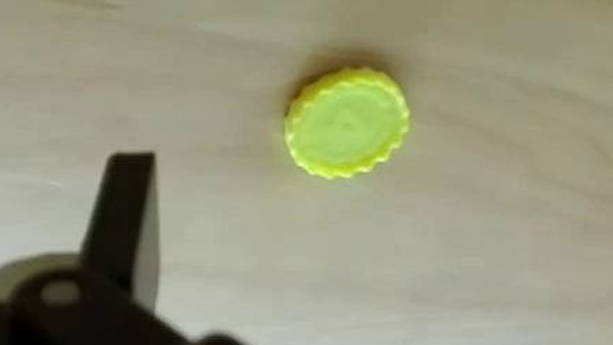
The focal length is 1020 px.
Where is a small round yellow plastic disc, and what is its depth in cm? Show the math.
Position in the image: (346, 121)
Edge pixels: (289, 152), (402, 95)
Size in the image = √((402 − 289)² + (152 − 95)²) = 127 px
True size ≈ 3.2 cm
Distance = focal length × true size ÷ size in the image = 1020 × 3.2 ÷ 127 = 25.7 cm
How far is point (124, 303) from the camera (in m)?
0.112
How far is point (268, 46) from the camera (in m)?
0.241
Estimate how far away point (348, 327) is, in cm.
31.0
